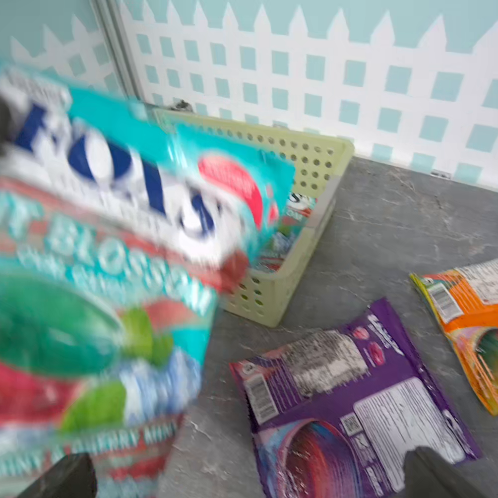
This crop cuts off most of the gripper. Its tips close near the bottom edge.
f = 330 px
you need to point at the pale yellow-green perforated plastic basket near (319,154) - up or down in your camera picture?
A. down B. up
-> B
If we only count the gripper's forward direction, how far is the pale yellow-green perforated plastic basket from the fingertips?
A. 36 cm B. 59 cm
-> A
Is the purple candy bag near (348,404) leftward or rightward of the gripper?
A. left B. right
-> B
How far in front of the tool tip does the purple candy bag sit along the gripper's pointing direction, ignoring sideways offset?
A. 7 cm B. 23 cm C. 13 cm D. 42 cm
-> C
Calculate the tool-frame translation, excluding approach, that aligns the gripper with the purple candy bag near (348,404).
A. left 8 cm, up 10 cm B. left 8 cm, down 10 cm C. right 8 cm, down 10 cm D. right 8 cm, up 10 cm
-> C
